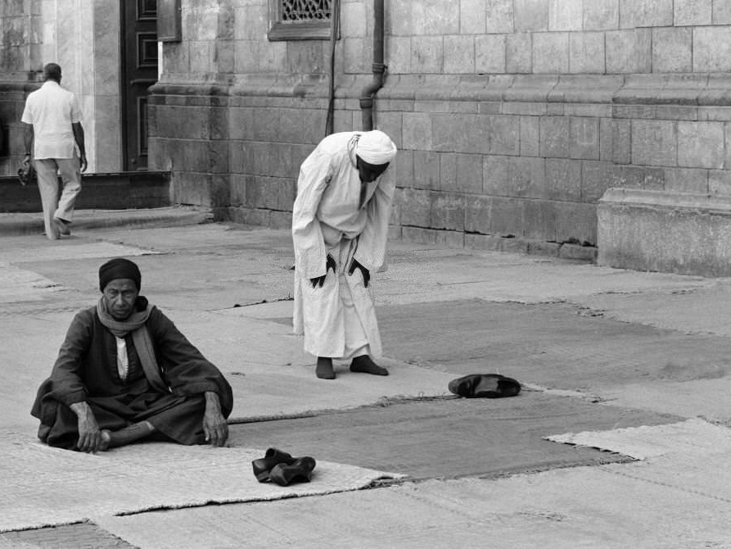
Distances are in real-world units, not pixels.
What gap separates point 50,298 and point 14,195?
6.11 m

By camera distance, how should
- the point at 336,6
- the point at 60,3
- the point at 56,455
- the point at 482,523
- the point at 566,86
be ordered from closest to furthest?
1. the point at 482,523
2. the point at 56,455
3. the point at 566,86
4. the point at 336,6
5. the point at 60,3

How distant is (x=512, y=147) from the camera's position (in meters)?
14.5

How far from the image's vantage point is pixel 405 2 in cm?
1561

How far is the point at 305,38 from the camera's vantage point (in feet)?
55.9

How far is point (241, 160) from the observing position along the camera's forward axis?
1833cm

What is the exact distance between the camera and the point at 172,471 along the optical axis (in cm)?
656

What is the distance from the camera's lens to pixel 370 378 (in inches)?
349

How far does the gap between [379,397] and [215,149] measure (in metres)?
10.6

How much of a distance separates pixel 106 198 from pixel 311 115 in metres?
3.02

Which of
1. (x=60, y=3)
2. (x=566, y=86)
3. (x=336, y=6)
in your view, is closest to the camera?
(x=566, y=86)

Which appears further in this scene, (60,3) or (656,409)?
(60,3)

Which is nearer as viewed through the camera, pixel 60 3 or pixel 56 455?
pixel 56 455

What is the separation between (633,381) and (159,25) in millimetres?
11960

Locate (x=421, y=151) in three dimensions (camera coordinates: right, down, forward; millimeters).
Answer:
(546, -1182, 15552)

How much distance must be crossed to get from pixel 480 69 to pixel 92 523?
971 cm

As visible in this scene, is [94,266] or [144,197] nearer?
[94,266]

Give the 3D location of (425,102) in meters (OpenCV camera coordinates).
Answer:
(0.57, -1.65, 15.40)

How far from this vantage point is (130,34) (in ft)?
69.2

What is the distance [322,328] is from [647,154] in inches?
197

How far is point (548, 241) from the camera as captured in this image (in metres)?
14.2

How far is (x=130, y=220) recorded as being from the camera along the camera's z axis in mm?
17868

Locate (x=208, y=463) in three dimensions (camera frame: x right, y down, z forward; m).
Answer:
(-0.66, 0.79, 6.72)
